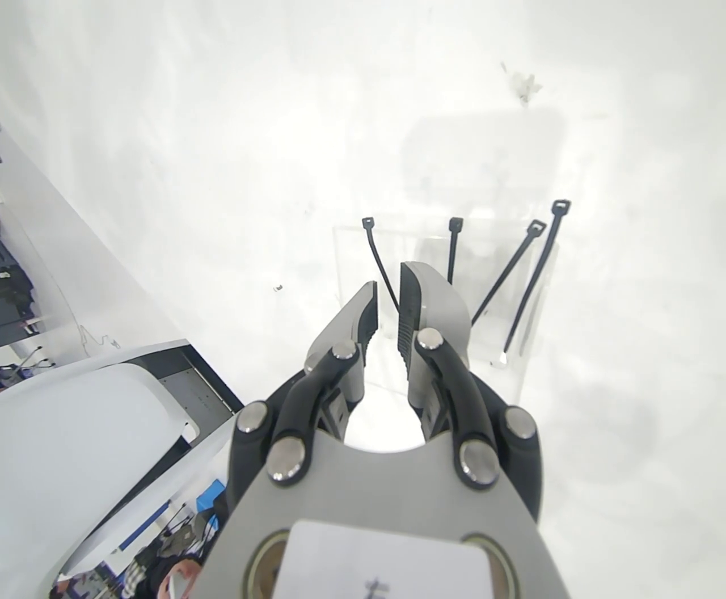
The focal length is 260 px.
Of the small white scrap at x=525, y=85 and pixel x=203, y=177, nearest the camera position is the small white scrap at x=525, y=85.
